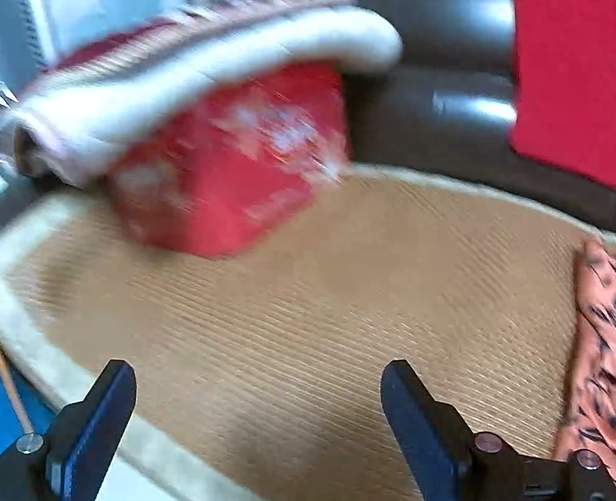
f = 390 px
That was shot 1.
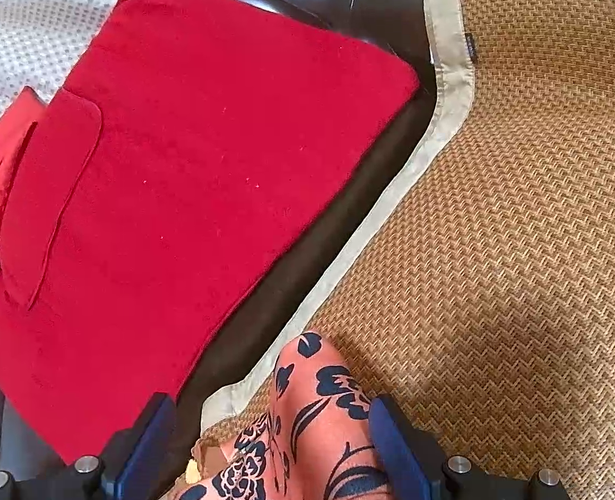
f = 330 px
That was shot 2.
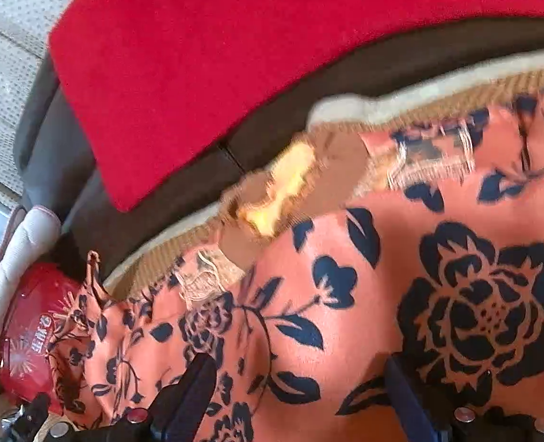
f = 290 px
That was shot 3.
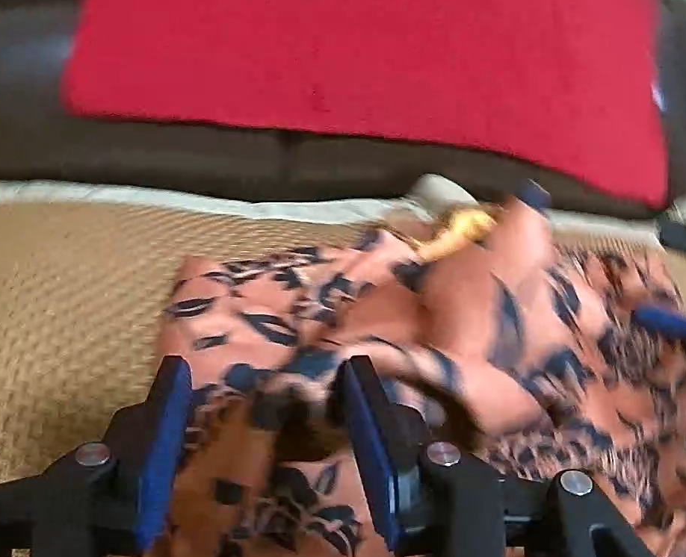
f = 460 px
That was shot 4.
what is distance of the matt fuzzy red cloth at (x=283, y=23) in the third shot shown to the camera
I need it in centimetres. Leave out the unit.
29.6
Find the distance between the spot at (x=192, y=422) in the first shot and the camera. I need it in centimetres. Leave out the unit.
27.9
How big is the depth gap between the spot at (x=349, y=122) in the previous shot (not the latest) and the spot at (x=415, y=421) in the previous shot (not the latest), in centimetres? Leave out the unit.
19.8
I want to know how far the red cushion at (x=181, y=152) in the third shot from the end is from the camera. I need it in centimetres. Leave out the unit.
41.4
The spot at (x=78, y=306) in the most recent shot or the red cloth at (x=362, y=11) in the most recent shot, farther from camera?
red cloth at (x=362, y=11) in the most recent shot
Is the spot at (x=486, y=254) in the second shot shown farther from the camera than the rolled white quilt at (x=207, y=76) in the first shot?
no
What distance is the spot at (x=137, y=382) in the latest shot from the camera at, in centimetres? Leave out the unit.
19.6
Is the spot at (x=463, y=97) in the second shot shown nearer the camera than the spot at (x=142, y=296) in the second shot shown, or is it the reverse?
spot at (x=463, y=97) in the second shot shown
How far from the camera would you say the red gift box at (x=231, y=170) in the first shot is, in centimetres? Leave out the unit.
41.6
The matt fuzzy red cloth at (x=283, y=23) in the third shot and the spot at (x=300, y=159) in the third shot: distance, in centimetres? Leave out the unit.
19.3
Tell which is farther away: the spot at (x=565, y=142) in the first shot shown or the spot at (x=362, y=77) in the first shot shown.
spot at (x=362, y=77) in the first shot shown
